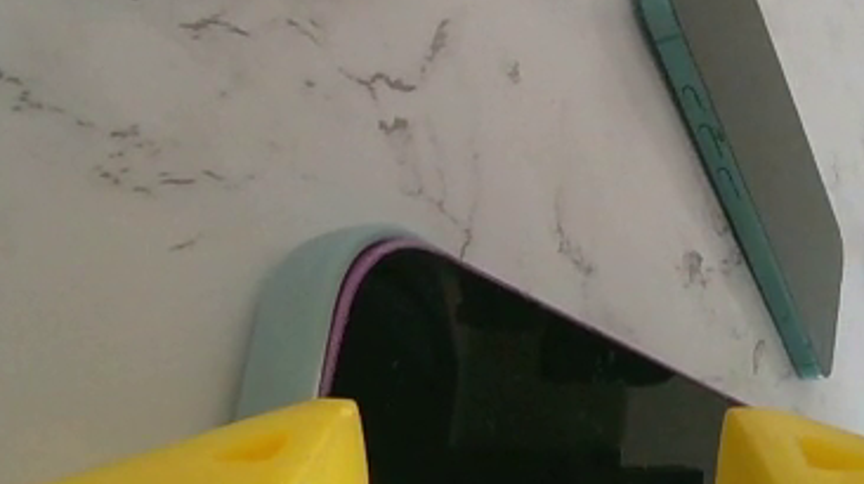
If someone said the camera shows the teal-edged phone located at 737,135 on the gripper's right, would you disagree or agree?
Agree
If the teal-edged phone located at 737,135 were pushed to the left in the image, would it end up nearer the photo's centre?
Yes
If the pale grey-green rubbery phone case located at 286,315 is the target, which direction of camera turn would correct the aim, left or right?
Left
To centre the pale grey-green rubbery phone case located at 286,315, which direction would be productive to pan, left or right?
Left
